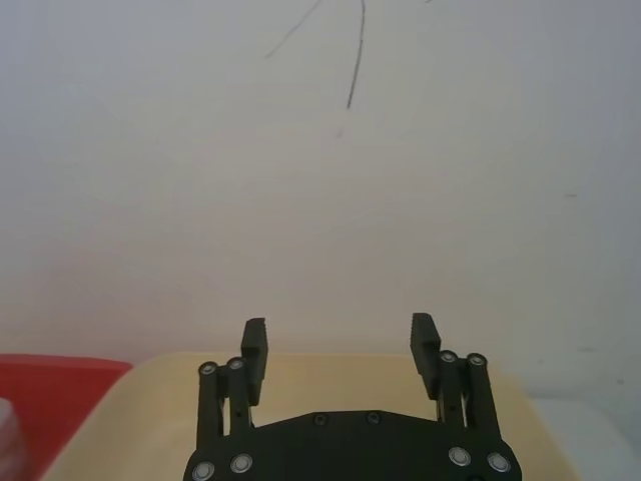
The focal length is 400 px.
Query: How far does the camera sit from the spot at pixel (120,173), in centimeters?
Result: Roughly 39.1 centimeters
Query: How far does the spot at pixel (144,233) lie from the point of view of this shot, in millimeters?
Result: Roughly 413 millimeters
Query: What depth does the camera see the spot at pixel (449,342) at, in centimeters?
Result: Roughly 43.8 centimeters
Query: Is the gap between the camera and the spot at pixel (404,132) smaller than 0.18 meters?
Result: No
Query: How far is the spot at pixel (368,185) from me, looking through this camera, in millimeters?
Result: Roughly 383 millimeters
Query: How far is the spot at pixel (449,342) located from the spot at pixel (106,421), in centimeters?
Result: Roughly 33.9 centimeters
